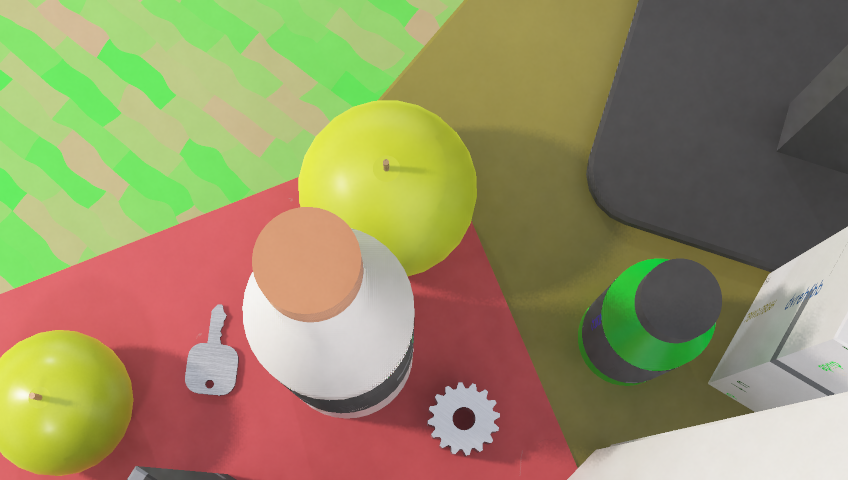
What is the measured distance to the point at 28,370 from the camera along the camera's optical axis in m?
0.502

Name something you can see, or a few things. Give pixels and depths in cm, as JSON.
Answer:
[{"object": "gear", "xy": [468, 404], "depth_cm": 53.9}, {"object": "bottle", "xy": [329, 313], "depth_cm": 34.0}]

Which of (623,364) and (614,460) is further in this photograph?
(623,364)

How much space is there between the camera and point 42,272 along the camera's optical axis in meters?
1.204

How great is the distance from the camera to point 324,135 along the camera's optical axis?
1.711ft

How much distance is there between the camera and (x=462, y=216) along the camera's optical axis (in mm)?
521

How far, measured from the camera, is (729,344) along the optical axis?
565 millimetres

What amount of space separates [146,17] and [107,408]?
32.34 inches

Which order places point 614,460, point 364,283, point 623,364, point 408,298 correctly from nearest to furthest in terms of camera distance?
point 364,283 < point 408,298 < point 614,460 < point 623,364

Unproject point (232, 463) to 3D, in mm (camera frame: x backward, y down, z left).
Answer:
(-551, 101, 86)

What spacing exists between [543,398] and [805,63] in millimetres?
204

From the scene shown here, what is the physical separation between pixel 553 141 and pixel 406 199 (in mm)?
110

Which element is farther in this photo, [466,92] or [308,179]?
[466,92]

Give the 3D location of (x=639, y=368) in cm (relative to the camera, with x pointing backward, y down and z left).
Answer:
(-49.2, 5.2, -8.7)

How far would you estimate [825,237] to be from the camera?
1.857ft

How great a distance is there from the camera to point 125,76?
1245mm

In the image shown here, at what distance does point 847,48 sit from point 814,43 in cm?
8.7

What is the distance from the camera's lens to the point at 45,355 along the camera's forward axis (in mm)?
506
